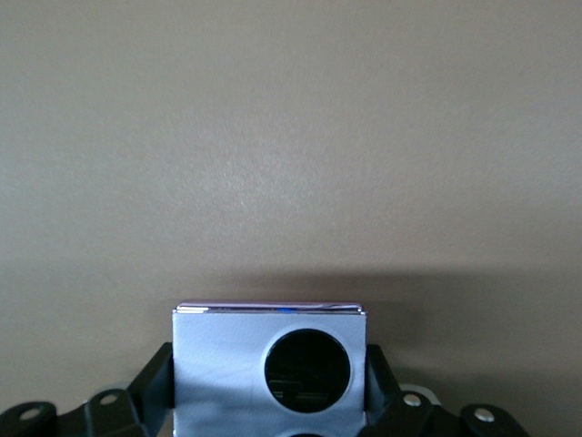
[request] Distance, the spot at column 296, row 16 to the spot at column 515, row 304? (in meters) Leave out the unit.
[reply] 0.158
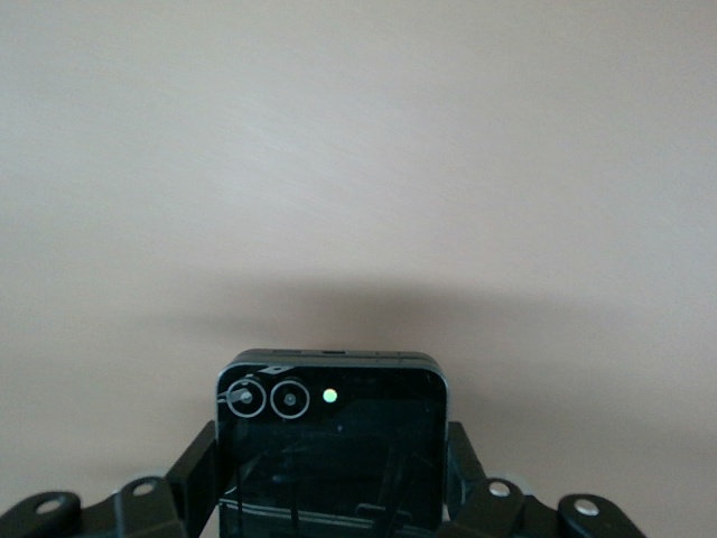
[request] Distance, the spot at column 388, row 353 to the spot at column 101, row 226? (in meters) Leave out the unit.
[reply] 0.161
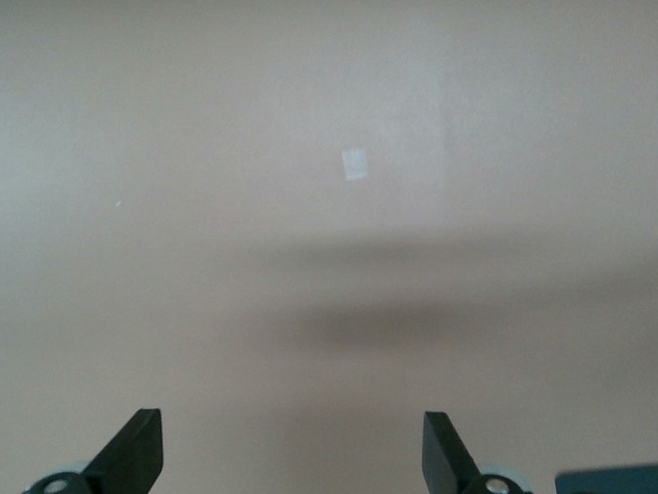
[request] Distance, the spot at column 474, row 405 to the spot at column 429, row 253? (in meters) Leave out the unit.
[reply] 0.180
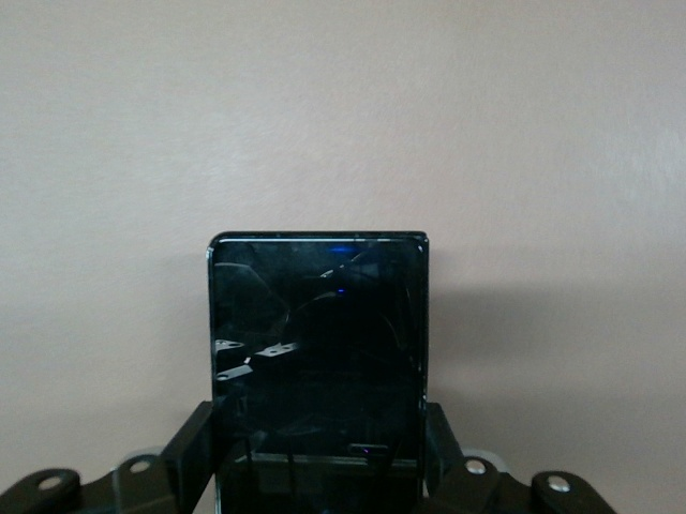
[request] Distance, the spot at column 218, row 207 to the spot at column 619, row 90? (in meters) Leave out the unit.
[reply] 0.183
